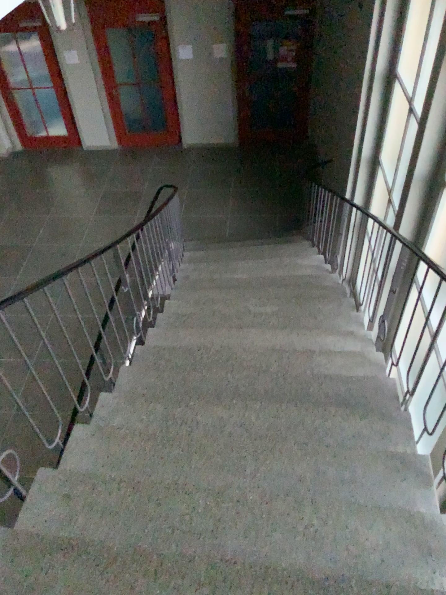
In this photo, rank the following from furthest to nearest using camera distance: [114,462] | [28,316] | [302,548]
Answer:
[114,462] > [28,316] > [302,548]

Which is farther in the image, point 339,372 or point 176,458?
point 339,372

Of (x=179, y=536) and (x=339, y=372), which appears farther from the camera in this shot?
(x=339, y=372)

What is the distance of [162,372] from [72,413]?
712 millimetres

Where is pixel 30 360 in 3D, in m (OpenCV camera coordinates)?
(-0.75, 0.27, 1.91)

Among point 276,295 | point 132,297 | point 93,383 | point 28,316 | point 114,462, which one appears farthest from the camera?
point 276,295

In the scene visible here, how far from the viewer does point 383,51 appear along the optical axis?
4.32 m

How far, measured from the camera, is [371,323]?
11.9 ft

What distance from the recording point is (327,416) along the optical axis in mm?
2498

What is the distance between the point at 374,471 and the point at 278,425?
0.49m

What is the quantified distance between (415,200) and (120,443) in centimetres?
243

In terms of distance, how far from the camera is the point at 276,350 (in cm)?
322

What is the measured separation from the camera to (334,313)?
3844mm

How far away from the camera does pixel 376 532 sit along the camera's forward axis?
1.78 m

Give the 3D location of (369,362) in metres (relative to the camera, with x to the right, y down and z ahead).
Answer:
(0.92, 0.44, 3.05)

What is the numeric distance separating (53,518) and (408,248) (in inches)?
87.4

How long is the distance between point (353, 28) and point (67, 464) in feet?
15.8

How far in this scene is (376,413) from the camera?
2.52 meters

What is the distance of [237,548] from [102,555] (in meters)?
0.45

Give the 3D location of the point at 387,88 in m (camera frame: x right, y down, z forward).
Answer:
(1.47, -1.80, 4.36)

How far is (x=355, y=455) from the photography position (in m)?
2.18

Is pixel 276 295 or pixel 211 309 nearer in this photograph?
pixel 211 309

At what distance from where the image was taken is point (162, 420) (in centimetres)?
244
